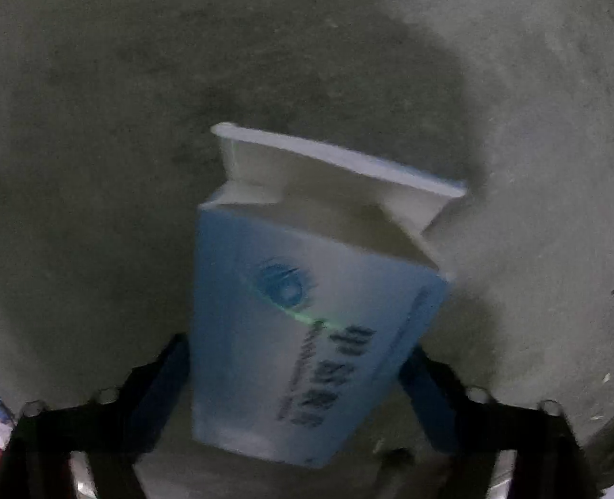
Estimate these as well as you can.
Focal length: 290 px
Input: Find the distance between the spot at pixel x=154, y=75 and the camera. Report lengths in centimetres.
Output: About 8.2 cm.
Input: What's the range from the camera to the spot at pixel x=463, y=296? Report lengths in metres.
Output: About 0.109 m.
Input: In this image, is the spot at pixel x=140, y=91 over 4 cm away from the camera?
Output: Yep.
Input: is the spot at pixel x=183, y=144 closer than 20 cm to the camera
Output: Yep.
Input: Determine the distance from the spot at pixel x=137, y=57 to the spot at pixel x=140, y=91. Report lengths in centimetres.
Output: About 1.5 cm.
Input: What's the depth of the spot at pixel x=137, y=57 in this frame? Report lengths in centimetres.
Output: About 7.9 cm.
